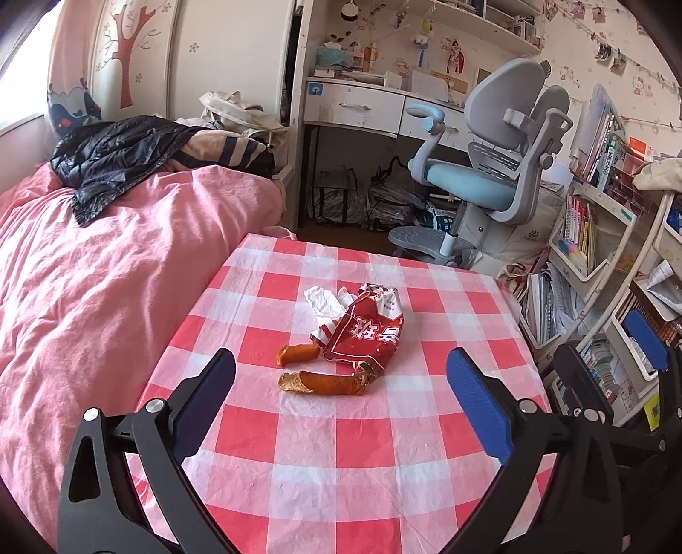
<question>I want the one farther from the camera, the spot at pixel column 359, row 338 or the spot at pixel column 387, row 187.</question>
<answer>the spot at pixel column 387, row 187</answer>
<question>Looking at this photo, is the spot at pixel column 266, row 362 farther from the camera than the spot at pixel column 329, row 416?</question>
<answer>yes</answer>
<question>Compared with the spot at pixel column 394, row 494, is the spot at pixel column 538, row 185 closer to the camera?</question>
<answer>no</answer>
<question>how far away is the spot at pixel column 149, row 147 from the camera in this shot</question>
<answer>49.2 centimeters</answer>
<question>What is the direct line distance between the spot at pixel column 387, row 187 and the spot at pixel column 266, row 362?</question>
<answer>137.3 centimeters</answer>
